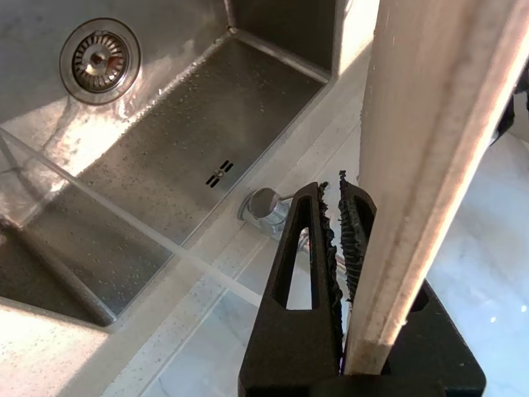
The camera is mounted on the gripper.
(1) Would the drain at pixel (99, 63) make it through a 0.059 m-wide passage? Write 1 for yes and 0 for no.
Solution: 0
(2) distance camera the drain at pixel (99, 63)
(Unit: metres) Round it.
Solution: about 0.49 m
